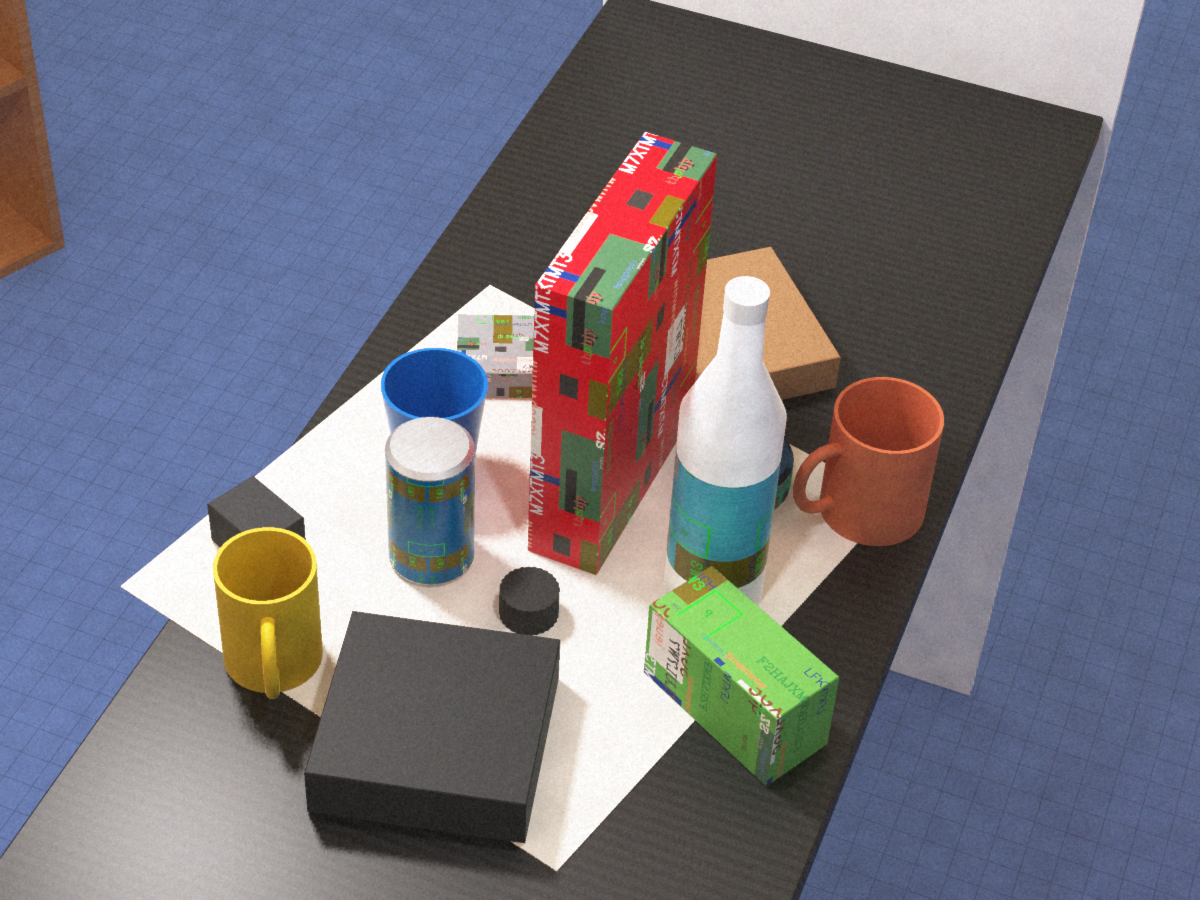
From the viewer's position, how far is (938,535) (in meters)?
1.78

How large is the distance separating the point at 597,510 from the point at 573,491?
2.3 cm

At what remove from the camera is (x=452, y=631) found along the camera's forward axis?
64.04 inches

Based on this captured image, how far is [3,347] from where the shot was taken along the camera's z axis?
3.17 metres

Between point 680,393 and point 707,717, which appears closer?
point 707,717

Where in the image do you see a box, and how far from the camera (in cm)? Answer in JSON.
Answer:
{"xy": [617, 349], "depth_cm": 158.1}

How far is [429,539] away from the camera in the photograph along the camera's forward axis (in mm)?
1676

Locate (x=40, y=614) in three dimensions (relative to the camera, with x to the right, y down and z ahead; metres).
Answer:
(-0.703, 0.207, 2.832)

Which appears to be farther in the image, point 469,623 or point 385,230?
point 385,230

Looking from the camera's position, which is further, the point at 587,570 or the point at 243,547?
the point at 587,570

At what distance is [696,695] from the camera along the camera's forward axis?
1.62 meters

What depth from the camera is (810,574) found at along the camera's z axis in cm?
174.2

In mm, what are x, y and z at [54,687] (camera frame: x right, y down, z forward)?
(-666, 290, 2752)

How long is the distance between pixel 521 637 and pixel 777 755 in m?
0.20

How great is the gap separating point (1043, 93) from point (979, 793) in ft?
3.00

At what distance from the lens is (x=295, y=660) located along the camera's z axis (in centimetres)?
162.2

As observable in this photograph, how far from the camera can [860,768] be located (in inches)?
106.92

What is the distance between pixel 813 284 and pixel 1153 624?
1.11 metres
